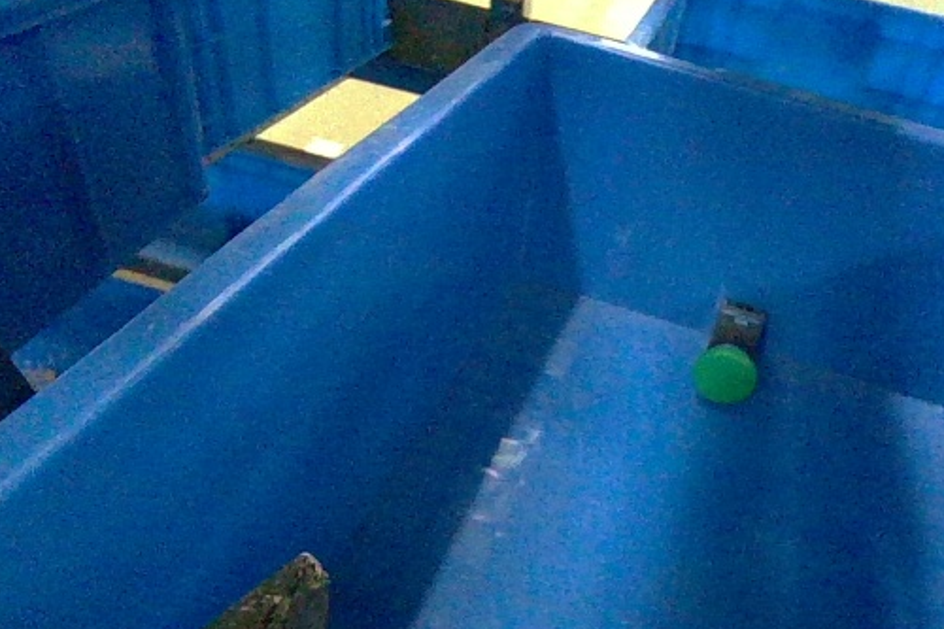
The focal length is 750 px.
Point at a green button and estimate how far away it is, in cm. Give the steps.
Location: (727, 374)
Opposite edges: (695, 374), (756, 374)
Span in pixels = 756 - 695 = 61 px
Actual span ~ 3.6 cm
Depth = focal length * actual span / span in pixels = 750 * 3.6 / 61 = 44.3 cm
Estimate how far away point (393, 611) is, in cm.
33.5
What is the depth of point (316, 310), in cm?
25.9
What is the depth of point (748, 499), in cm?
42.6
